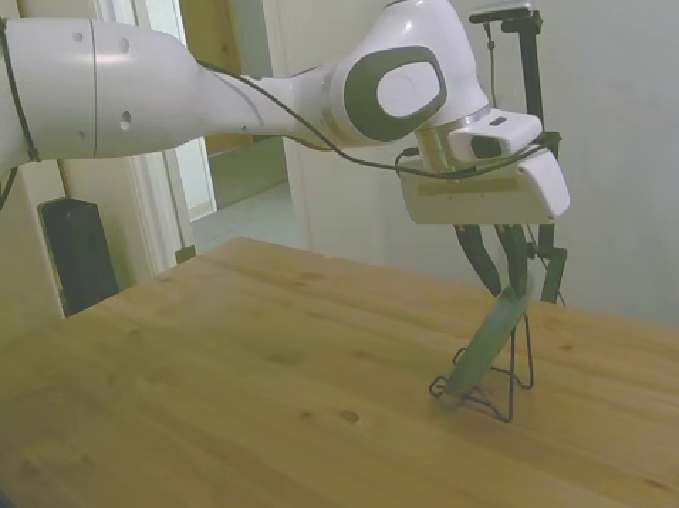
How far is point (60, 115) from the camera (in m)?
0.395
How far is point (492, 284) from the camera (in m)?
0.655
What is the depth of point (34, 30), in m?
0.396
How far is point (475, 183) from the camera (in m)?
0.597
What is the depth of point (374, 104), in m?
0.504
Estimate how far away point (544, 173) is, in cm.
53.4
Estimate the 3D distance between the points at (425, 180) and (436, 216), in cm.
4.5
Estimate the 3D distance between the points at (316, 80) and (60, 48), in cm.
25.3
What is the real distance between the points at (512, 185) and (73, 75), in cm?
41.3
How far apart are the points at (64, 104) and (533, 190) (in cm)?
42.0
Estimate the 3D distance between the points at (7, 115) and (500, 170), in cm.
43.6
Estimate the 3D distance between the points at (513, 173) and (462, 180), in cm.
6.6
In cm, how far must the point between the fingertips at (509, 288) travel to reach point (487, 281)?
2.5
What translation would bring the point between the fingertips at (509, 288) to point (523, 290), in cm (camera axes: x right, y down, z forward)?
0.7, -0.4, -2.6
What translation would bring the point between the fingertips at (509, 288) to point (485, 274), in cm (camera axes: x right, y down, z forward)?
-2.7, -1.6, 0.4
